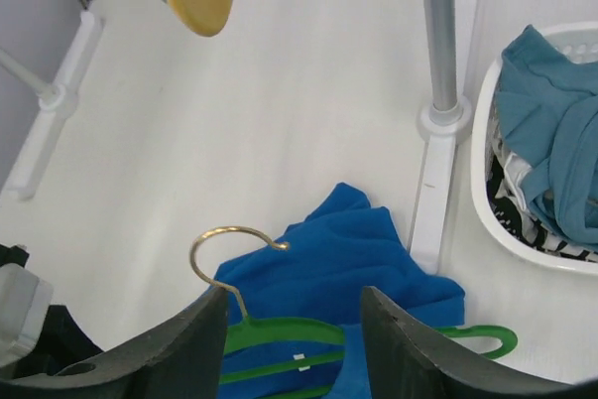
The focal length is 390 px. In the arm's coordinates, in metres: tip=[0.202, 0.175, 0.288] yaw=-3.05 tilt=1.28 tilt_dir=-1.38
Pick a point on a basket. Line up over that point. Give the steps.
Basket: pixel (586, 42)
Going straight down, the gripper lands at: (354, 341)
Error right in the image ≈ 0.226 m
Error up in the image ≈ 0.278 m
Image right, in the arm's axes = (cos(yaw), sin(yaw)) = (cos(-3.05), sin(-3.05)) = (-0.996, -0.091)
Image up, in the arm's axes = (-sin(yaw), cos(yaw)) = (0.091, -0.996)
Move = error right * image right + error up * image up = 0.226 * (-0.996, -0.091) + 0.278 * (0.091, -0.996) = (-0.200, -0.297) m
Target = tip + move = (0.202, 0.175) + (-0.200, -0.297) = (0.002, -0.122) m
Distance to move = sqrt((-0.200)^2 + (-0.297)^2) = 0.358 m
Lined up before the move (within 0.02 m)? 0.358 >= 0.02, so no
